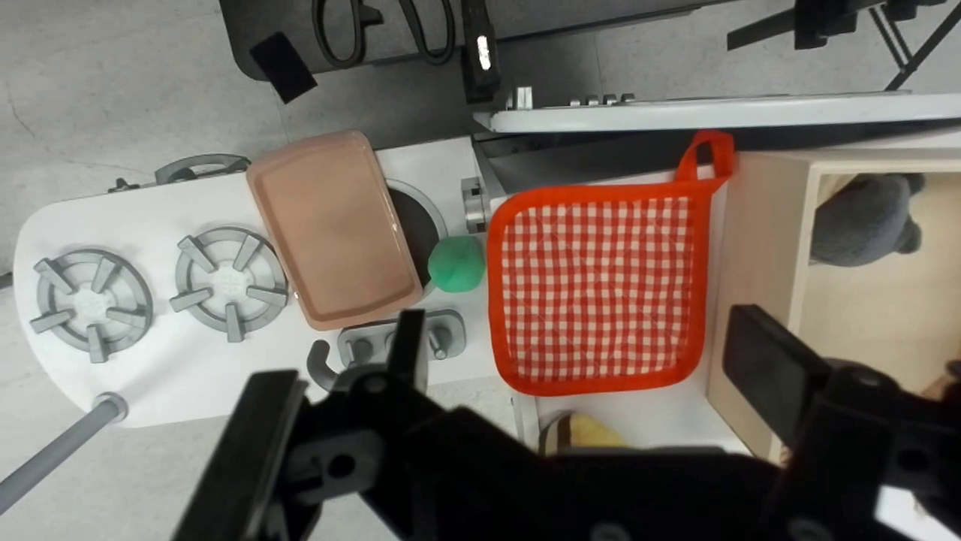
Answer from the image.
(1) Measure the width of the tray @ (334, 228) from the image. [cm] Roughly is fine.
Solution: about 15cm
(2) What's the end-to-end length of the tray @ (334, 228), in cm? Roughly is fine.
Solution: about 22cm
(3) Which of the grey plushy @ (864, 222) or the oven mitt @ (599, 288) is the shorter distance from the camera?
Solution: the grey plushy
(4) Find the distance between the grey plushy @ (864, 222) and the green ball @ (456, 264). [cm] Roughly is fine.
Solution: about 43cm
